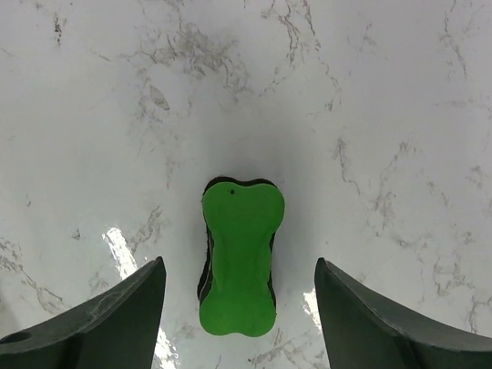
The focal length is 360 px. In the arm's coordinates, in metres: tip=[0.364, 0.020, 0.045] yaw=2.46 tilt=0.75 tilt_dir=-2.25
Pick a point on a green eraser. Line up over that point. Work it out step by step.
Green eraser: pixel (243, 211)
Where the gripper would land: (239, 261)
Offset right in the picture ≈ 0.002 m
Offset up in the picture ≈ 0.023 m
Picture right, in the arm's axes = (cos(yaw), sin(yaw)) = (cos(2.46), sin(2.46)) = (-0.777, 0.630)
Picture up, in the arm's axes = (-sin(yaw), cos(yaw)) = (-0.630, -0.777)
Move = offset right × picture right + offset up × picture up = 0.002 × (-0.777, 0.630) + 0.023 × (-0.630, -0.777) = (-0.016, -0.017) m
Target = tip + move = (0.364, 0.020) + (-0.016, -0.017) = (0.348, 0.003) m
Length of the move = √((-0.016)² + (-0.017)²) = 0.023 m
Already lined up (within 0.02 m)? 0.023 ≥ 0.02, so no
